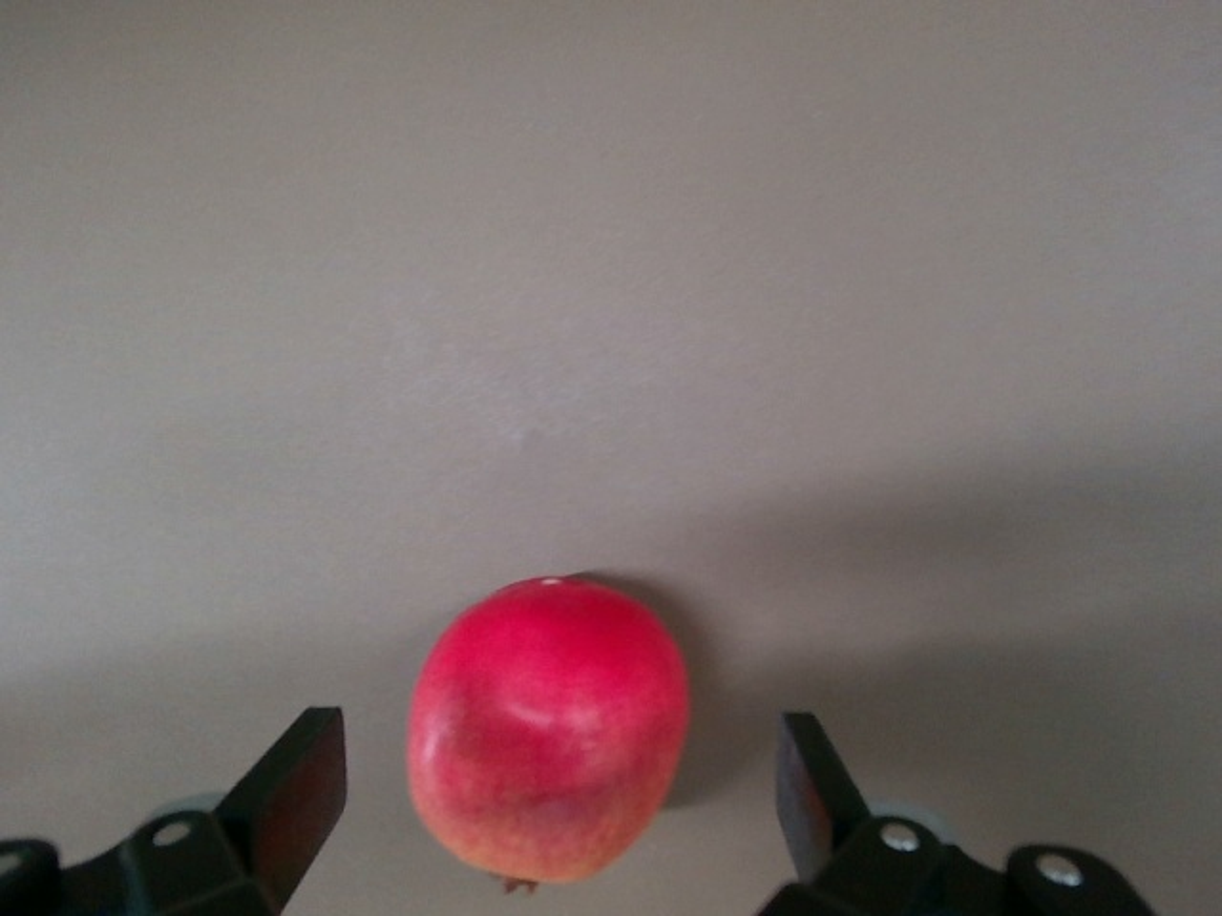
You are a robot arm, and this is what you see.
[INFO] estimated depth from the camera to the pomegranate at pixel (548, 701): 172 mm
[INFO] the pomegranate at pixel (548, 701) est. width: 69 mm
